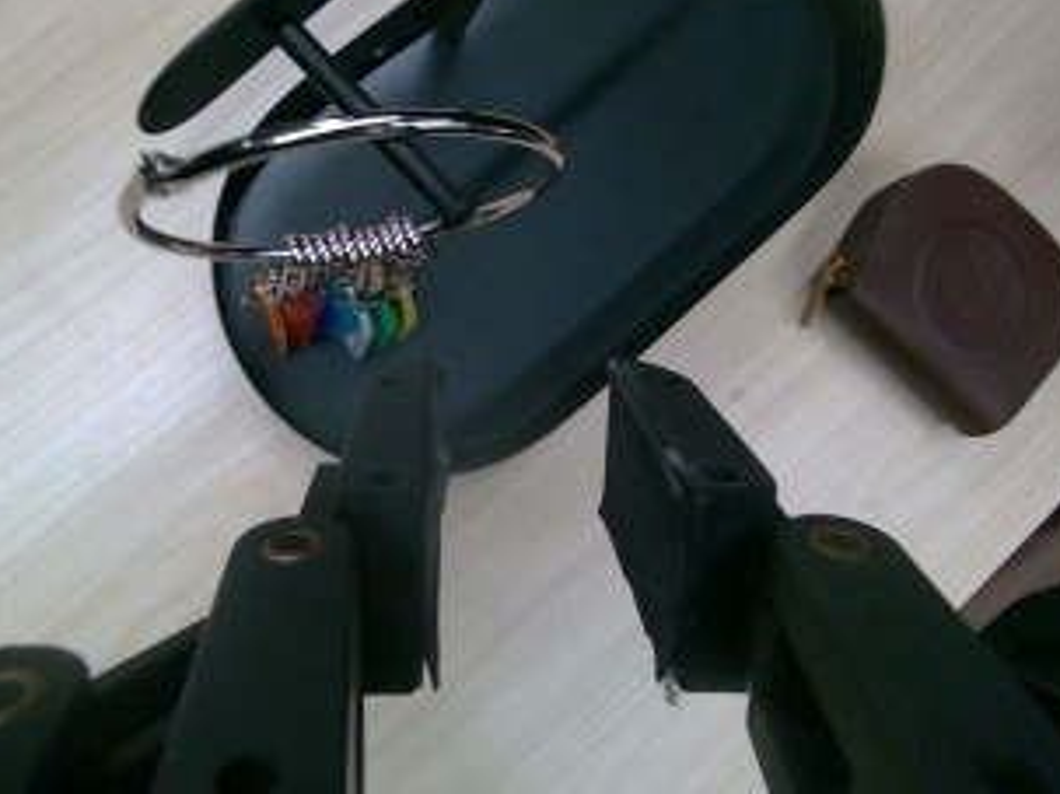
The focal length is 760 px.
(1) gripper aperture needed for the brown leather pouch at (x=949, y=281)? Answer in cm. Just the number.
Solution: 10.6
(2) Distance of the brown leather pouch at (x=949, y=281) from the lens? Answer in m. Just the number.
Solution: 0.314
